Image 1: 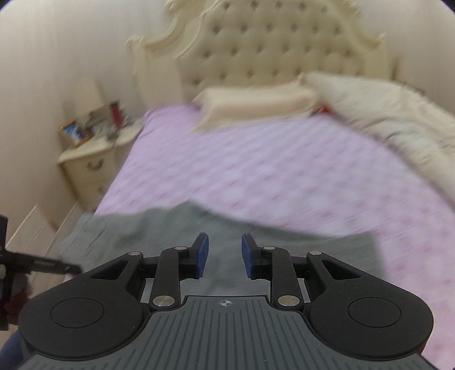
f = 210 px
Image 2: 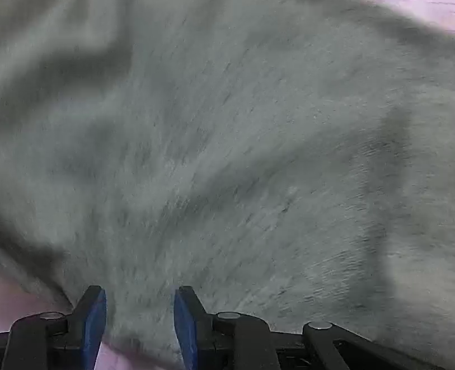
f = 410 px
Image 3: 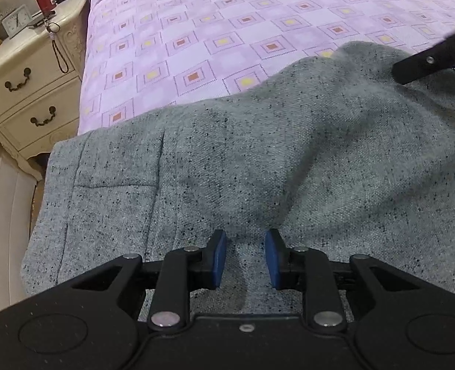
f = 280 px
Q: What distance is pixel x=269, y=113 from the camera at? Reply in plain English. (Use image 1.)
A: Maybe 33.1 inches.
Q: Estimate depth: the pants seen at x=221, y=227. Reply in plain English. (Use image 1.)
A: The pants seen at x=221, y=227 sits about 13.0 inches away.
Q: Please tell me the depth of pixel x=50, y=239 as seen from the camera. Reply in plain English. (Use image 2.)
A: 6.2 inches.
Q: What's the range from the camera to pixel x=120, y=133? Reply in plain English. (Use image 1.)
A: Roughly 41.4 inches.
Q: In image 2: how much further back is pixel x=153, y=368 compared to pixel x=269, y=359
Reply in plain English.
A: Around 3.4 inches deeper.
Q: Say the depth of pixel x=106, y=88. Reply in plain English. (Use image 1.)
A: That's 42.9 inches.
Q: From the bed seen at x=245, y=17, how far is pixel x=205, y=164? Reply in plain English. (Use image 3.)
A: Looks like 9.3 inches.
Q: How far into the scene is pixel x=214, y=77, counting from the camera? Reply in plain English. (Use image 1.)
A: 42.5 inches or so.
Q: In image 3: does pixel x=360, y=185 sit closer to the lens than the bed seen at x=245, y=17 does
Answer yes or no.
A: yes
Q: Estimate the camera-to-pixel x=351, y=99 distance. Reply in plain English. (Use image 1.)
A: The depth is 26.8 inches.
